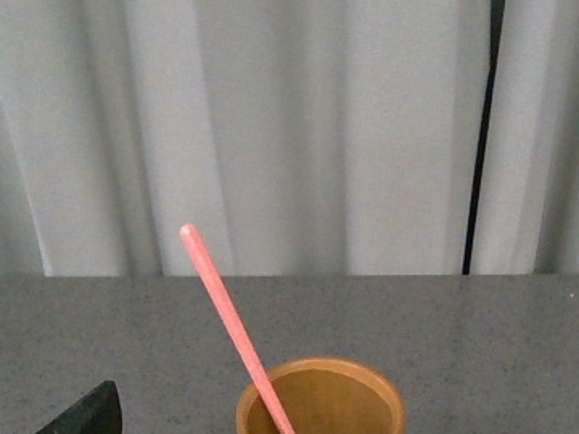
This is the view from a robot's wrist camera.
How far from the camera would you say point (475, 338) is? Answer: It's 564 mm away.
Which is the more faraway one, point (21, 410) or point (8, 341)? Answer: Probably point (8, 341).
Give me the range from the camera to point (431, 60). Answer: The camera is 553 mm from point (431, 60).
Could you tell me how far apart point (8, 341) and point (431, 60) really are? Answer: 454 mm or so.
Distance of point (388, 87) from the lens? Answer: That's 572 mm.
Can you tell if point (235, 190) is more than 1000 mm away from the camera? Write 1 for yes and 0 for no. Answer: 0
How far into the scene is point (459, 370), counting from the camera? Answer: Roughly 526 mm.
